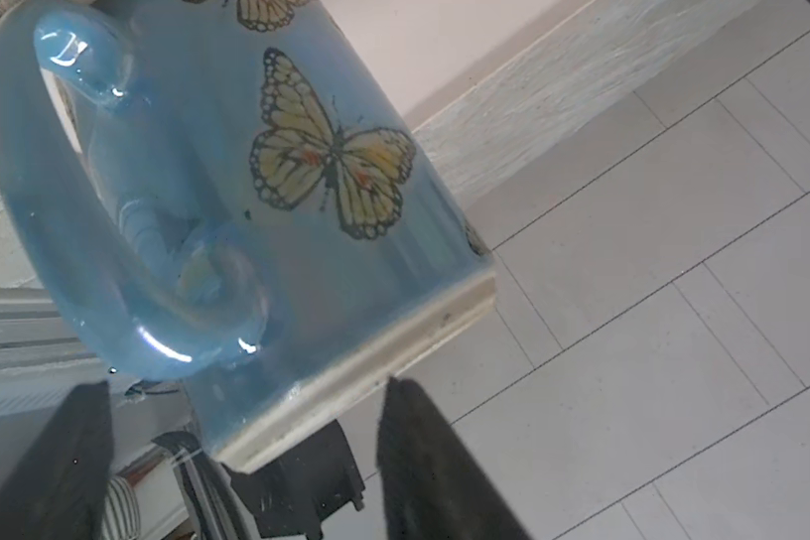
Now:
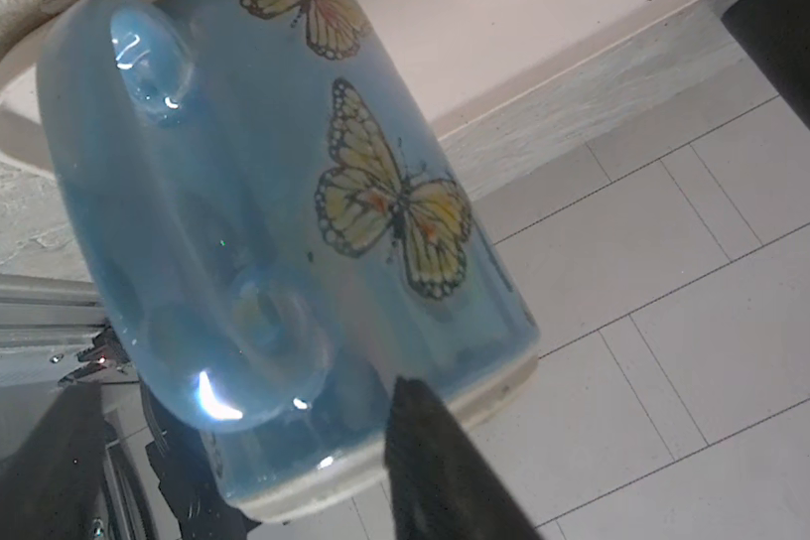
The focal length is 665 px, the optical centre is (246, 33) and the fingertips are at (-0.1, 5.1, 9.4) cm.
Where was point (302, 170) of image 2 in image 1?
[238, 137]
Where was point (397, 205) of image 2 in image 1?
[329, 157]
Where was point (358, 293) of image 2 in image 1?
[294, 242]
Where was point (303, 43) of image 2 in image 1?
[235, 20]
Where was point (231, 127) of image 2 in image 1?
[176, 107]
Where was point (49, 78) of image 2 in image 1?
out of view
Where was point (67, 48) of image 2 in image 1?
out of view
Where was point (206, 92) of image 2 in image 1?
[149, 79]
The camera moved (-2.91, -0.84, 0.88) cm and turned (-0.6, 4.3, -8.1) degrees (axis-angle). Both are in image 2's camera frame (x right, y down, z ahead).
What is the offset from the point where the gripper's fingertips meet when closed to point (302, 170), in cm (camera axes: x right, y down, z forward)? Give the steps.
In image 1: (238, 137)
Lens distortion: small
Without the rotation = (238, 137) rotated by (0.6, -4.3, 8.1) degrees = (174, 125)
Disparity in x = 174 - 302 = -128 px
Pixels from centre = 174 - 246 = -72 px
Depth = (focal length × move right - pixels from centre × move ahead) / disparity = (665 × (-2.91) - (-72) × 0.88) / (-128) = (-1935.15 - (-63.36)) / (-128) = -1871.79 / (-128) = 14.6 cm
Right of the camera ≈ 1.2 cm
Down from the camera ≈ 2.8 cm
Offset = (right, down, depth) - fingertips = (1.2, 2.8, 14.6) - (-0.1, 5.1, 9.4) = (1.3, -2.3, 5.2) cm
Between the fingers? no
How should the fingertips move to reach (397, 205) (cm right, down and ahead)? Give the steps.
In image 1: (329, 157)
Lens distortion: small
Without the rotation = (329, 157) rotated by (0.6, -4.3, 8.1) degrees = (261, 156)
Disparity in x = 261 - 397 = -136 px
Pixels from centre = 261 - 246 = 15 px
Depth = (focal length × move right - pixels from centre × move ahead) / disparity = (665 × (-2.91) - 15 × 0.88) / (-136) = (-1935.15 - 13.2) / (-136) = -1948.35 / (-136) = 14.3 cm
Right of the camera ≈ 3.3 cm
Down from the camera ≈ 3.5 cm
Offset = (right, down, depth) - fingertips = (3.3, 3.5, 14.3) - (-0.1, 5.1, 9.4) = (3.4, -1.6, 4.9) cm
Between the fingers? no
